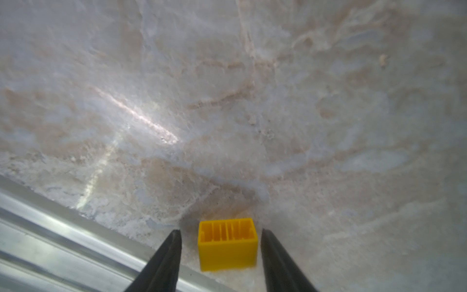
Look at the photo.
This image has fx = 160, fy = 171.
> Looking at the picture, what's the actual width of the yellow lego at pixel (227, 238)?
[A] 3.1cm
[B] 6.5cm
A
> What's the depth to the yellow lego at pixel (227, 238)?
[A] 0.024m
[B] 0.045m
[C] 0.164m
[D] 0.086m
D
